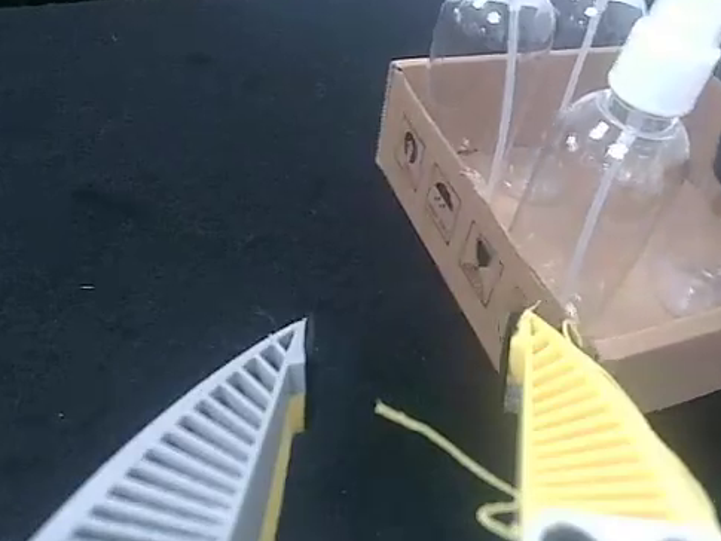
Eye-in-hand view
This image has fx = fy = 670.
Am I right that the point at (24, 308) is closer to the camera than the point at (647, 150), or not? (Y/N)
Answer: N.
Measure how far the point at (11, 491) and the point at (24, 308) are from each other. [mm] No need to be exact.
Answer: 65 mm
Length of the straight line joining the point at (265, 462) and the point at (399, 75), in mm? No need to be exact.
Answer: About 204 mm.
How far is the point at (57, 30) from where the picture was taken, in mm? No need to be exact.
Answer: 343 mm or so.
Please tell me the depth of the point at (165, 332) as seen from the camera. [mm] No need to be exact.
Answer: Around 236 mm.
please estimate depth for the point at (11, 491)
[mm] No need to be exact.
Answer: Approximately 196 mm.
